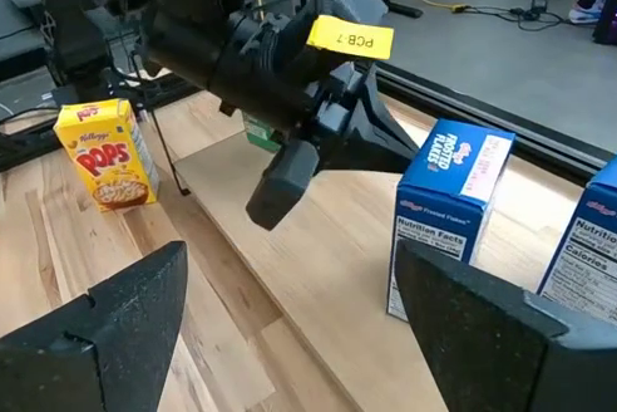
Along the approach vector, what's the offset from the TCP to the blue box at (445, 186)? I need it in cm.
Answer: 10.0 cm.
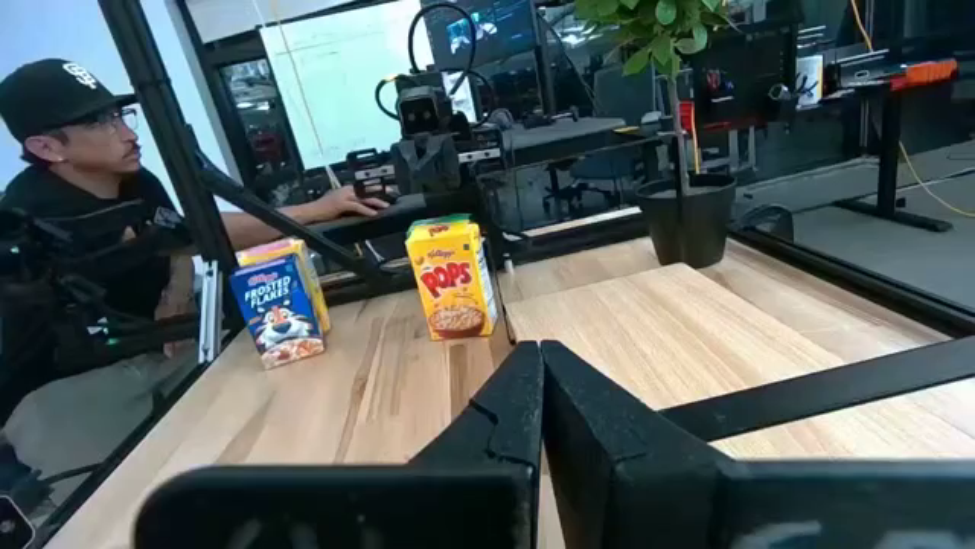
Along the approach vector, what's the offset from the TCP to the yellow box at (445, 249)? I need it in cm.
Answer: 40.7 cm.
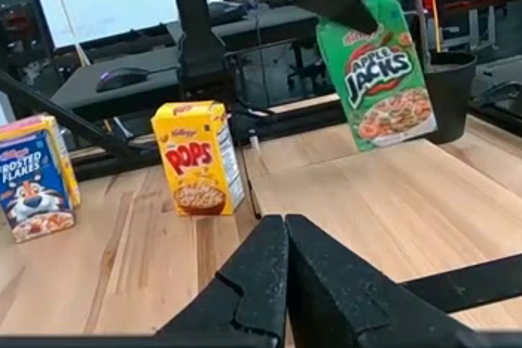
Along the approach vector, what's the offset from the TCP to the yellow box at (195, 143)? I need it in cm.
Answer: 40.6 cm.
